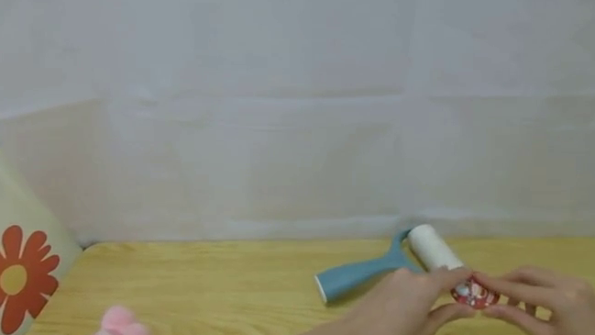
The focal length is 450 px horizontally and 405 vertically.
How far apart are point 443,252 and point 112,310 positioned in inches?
17.13

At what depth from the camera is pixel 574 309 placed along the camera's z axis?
0.346 metres

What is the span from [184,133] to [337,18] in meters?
0.260

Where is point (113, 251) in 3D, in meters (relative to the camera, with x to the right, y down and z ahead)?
(-0.280, 0.143, 0.729)

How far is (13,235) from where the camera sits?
607 millimetres

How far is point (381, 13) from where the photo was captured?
50.6 centimetres

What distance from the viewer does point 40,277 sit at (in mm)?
648

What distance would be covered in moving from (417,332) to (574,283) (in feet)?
0.502

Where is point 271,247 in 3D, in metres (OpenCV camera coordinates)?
(-0.039, 0.140, 0.711)

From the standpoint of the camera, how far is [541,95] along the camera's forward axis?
53.6cm

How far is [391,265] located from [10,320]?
489mm

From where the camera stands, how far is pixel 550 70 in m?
0.515

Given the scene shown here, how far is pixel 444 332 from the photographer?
1.751 feet

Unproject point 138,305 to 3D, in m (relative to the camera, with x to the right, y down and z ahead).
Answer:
(-0.212, 0.206, 0.627)

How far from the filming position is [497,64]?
517 millimetres

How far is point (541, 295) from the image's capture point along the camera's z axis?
0.368 meters
